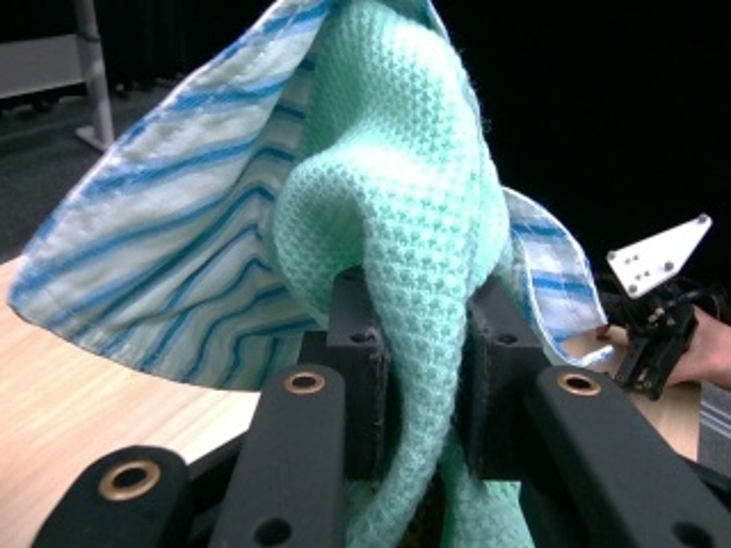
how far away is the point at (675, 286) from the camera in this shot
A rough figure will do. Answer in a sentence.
Measured from the camera, the point at (675, 286) is 407 millimetres away.
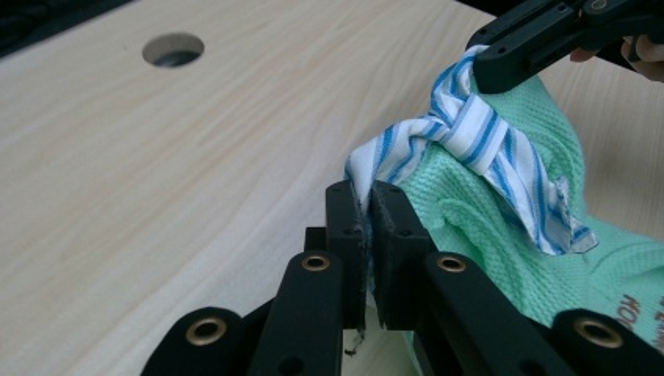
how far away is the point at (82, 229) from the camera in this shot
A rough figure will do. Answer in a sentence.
Measured from the camera, the point at (82, 229) is 189 millimetres away.
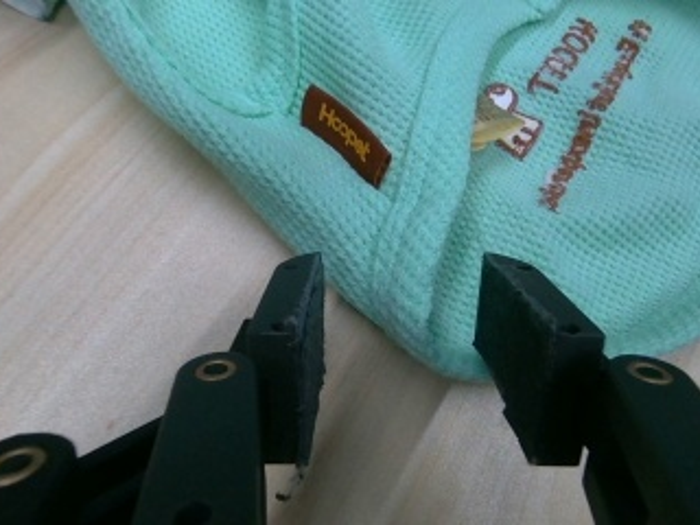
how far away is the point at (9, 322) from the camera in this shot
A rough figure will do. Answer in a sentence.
Measured from the camera, the point at (9, 322) is 113 millimetres away.
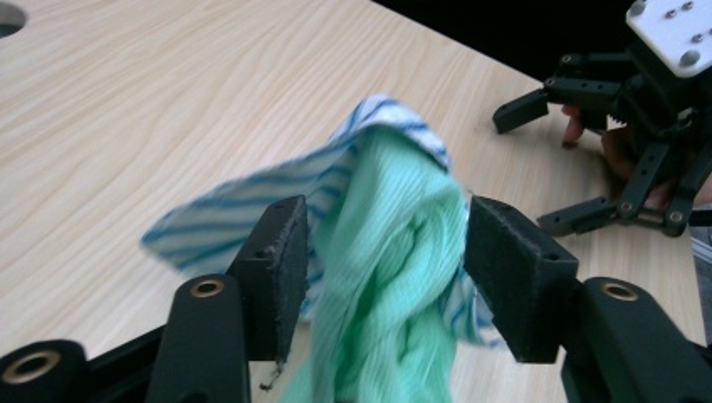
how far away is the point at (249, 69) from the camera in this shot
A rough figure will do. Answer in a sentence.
Measured from the camera, the point at (249, 69) is 277 millimetres away.
